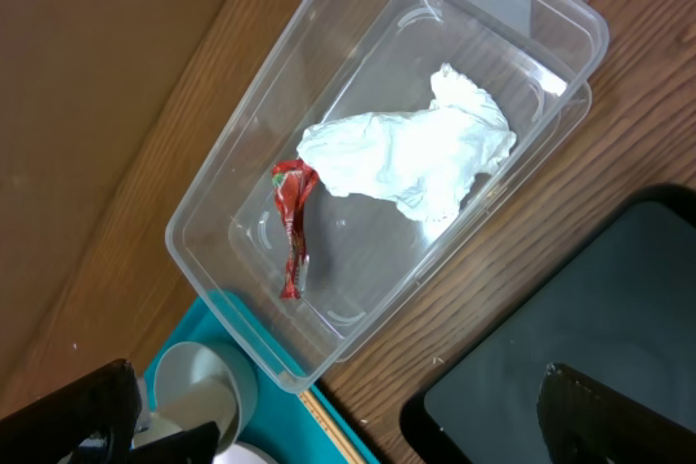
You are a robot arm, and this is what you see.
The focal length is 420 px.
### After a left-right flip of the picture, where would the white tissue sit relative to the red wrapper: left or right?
left

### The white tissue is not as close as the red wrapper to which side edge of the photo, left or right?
left

